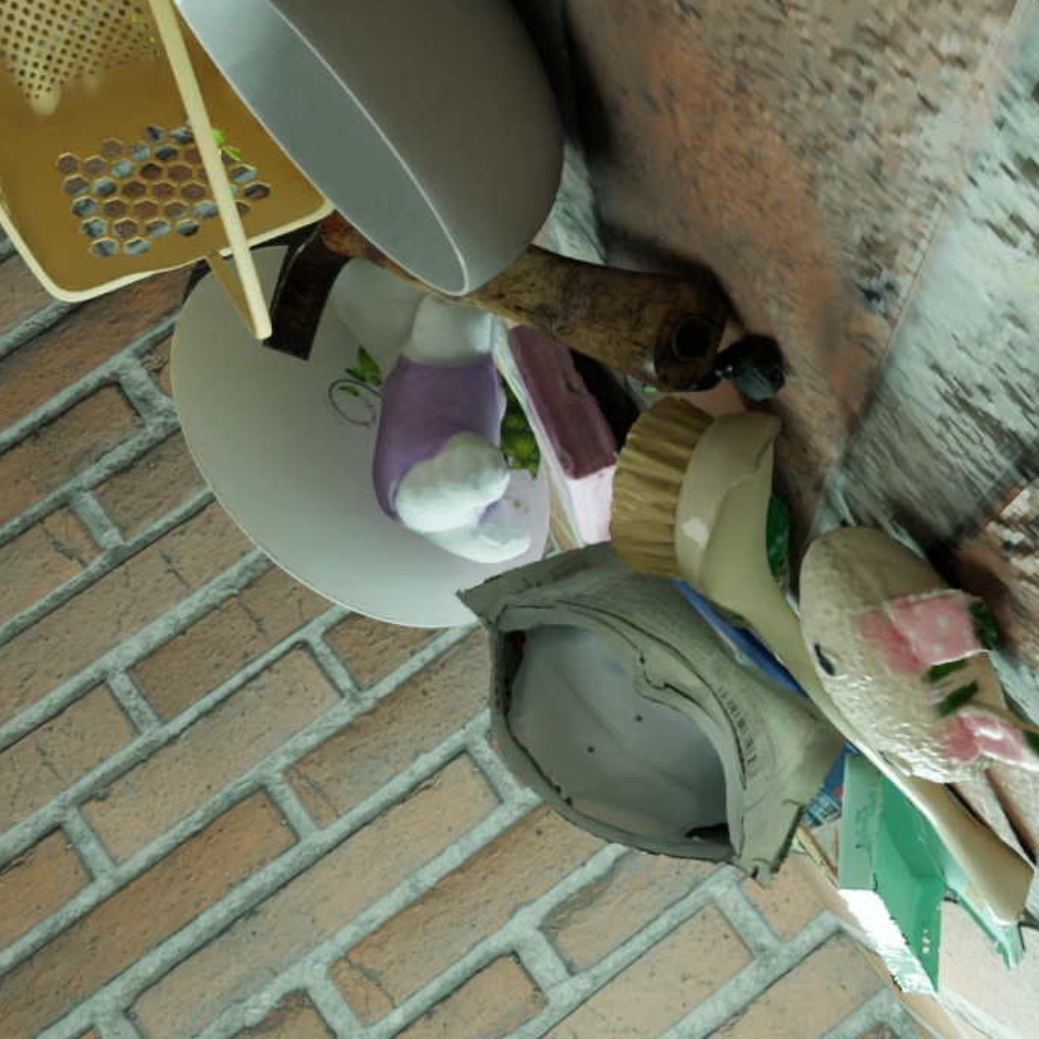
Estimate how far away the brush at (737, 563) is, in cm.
50.5
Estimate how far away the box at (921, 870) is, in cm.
68.2
